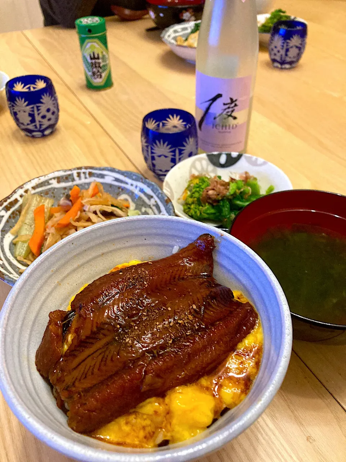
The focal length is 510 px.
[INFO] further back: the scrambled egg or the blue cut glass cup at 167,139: The blue cut glass cup.
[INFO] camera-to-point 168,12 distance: 0.73m.
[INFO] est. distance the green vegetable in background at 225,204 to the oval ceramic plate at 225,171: 0.06m.
